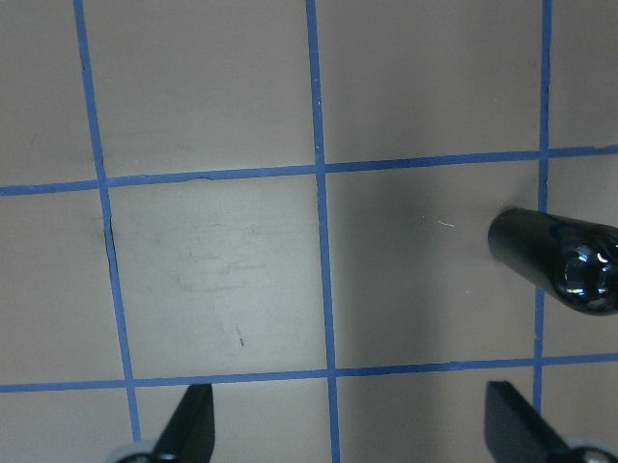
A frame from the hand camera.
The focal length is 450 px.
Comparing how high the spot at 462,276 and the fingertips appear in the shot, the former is higher.
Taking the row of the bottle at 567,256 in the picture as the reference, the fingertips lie below it.
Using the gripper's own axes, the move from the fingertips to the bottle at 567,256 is 7 in right, 1 in up and 7 in forward.
